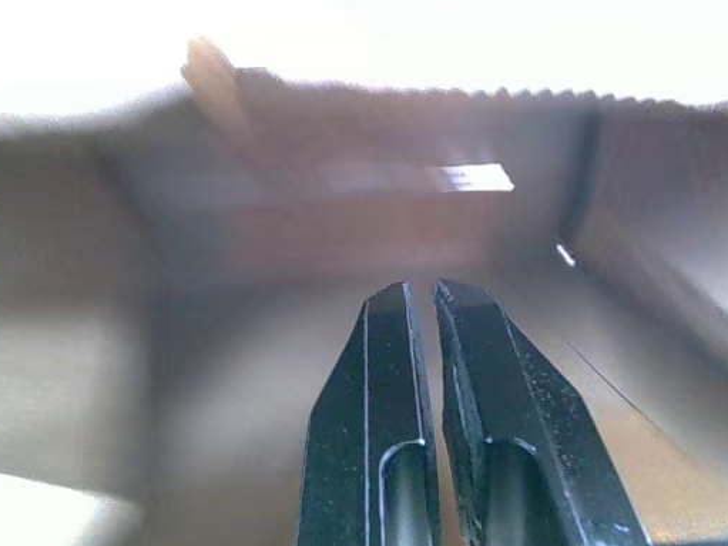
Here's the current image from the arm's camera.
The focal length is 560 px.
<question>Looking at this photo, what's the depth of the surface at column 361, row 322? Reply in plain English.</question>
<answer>The surface at column 361, row 322 is at a depth of 86 millimeters.</answer>
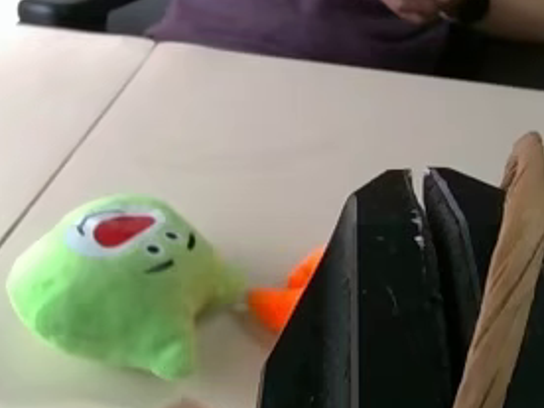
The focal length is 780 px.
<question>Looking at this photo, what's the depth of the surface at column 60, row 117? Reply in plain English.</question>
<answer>The surface at column 60, row 117 is at a depth of 548 millimeters.</answer>
